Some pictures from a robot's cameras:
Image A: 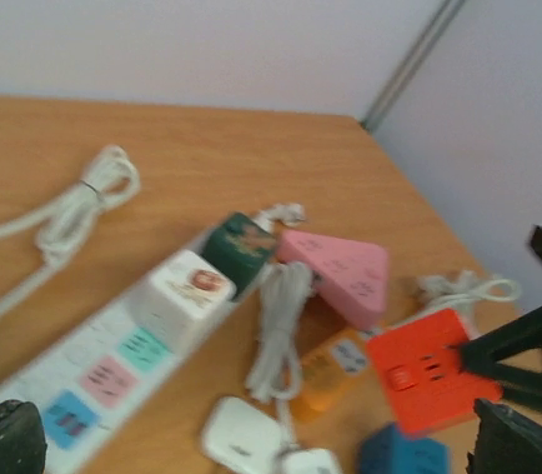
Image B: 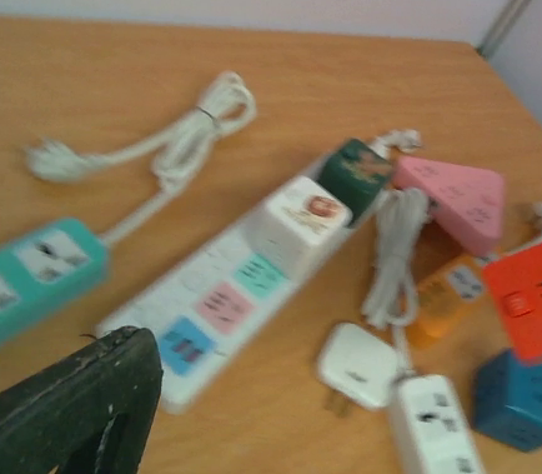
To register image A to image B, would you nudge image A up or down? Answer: up
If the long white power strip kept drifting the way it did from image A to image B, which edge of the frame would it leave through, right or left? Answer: right
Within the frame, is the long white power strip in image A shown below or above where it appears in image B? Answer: below
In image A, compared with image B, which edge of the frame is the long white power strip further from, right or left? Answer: right
